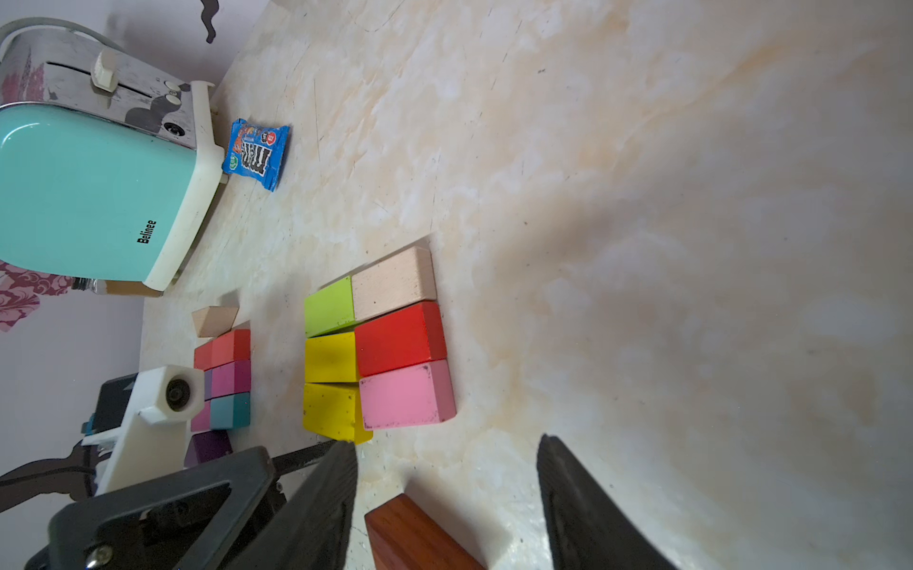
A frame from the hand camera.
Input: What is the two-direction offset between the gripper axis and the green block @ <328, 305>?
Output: Left by 8.7 centimeters, down by 3.6 centimeters.
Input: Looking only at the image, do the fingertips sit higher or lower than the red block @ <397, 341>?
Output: Lower.
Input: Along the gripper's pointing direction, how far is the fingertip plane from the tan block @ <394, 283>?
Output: 11.0 centimeters.
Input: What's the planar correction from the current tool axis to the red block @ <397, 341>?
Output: Left by 2.9 centimeters, down by 2.8 centimeters.
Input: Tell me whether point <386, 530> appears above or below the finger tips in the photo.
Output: Below.
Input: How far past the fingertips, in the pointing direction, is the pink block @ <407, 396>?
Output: 6.8 centimeters.
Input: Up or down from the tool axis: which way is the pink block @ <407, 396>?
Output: Down.
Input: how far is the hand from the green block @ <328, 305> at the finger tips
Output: 16.7 centimeters.
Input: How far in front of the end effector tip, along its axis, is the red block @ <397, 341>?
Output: 8.8 centimeters.
